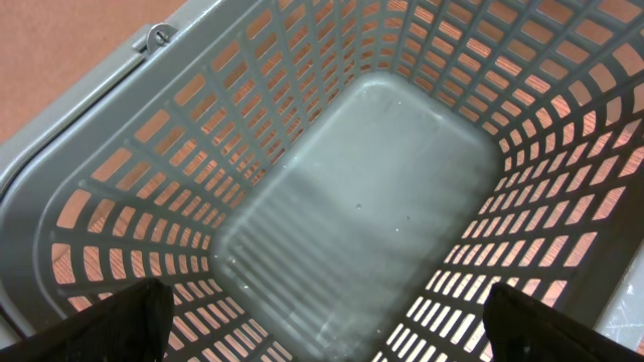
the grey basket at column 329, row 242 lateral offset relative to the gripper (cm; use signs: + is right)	+0.7
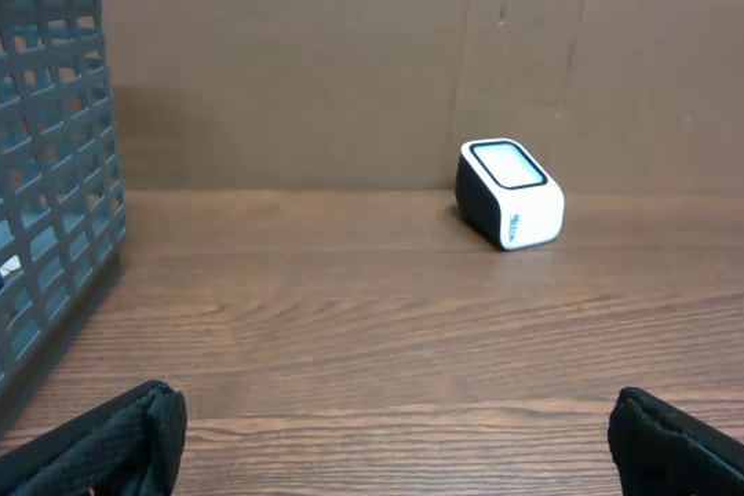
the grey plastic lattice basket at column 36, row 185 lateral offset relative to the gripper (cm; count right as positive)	-21.1
